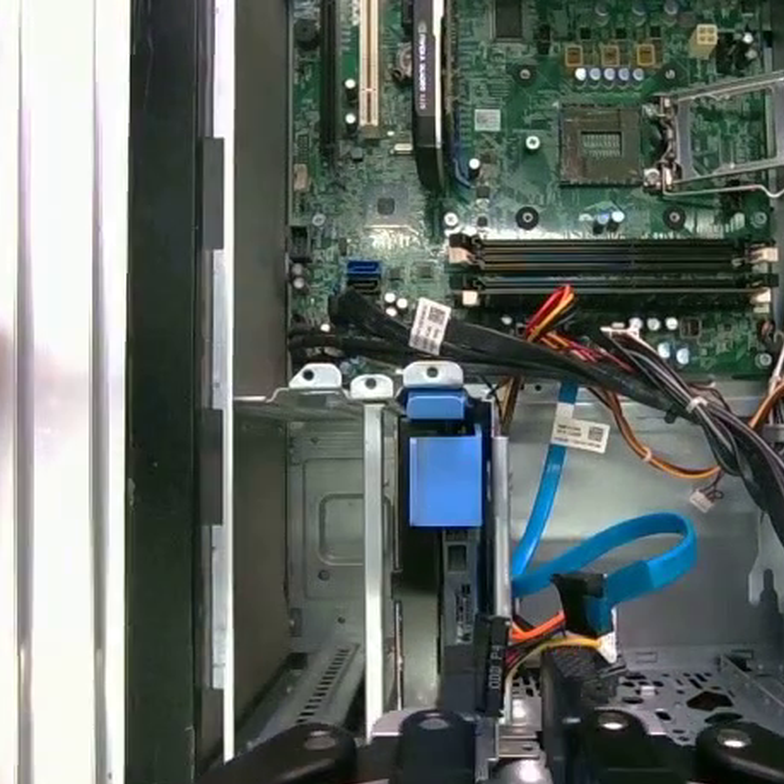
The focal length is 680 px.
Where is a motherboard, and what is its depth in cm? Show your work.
Pixel: (480, 146)
Opposite edges: (291, 188), (760, 188)
Size in the image = 760 - 291 = 469 px
Physical size ~ 23.4 cm
Distance = focal length * physical size / size in the image = 680 * 23.4 / 469 = 33.9 cm
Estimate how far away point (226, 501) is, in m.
0.189
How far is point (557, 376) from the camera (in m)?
0.284
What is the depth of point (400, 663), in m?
0.203
